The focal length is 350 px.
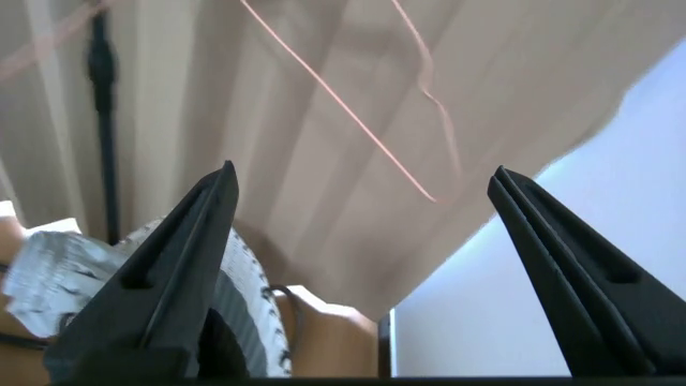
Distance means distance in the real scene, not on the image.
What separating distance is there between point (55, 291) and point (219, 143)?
42.3 centimetres

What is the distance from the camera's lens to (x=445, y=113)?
700 mm

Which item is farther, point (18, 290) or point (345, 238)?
point (345, 238)

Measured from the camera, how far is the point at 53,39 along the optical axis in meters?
0.606

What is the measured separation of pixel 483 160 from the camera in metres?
0.776

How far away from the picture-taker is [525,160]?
0.769 m

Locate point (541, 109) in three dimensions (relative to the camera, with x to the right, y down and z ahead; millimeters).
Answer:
(394, -162, 683)

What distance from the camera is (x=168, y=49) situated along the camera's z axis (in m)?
0.648

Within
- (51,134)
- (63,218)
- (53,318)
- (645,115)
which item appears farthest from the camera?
(63,218)

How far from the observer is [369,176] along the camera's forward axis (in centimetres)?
82.6

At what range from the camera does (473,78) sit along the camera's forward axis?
25.67 inches

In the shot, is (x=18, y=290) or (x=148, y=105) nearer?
(x=18, y=290)

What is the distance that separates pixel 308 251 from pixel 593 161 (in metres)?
0.735

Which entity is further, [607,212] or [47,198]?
[47,198]

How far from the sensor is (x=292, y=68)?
2.138 feet

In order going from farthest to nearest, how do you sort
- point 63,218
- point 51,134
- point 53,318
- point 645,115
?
1. point 63,218
2. point 51,134
3. point 645,115
4. point 53,318

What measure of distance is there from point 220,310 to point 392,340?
23.06 inches

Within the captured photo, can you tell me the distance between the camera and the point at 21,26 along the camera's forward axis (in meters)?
0.671

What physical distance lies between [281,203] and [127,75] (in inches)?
17.43

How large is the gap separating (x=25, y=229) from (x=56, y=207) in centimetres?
13.0

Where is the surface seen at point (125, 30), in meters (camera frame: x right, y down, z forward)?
(-0.421, -0.312, 0.662)

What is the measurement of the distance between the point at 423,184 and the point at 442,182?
0.043 metres

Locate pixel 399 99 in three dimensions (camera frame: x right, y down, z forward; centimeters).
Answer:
(11.2, -18.4, 68.6)
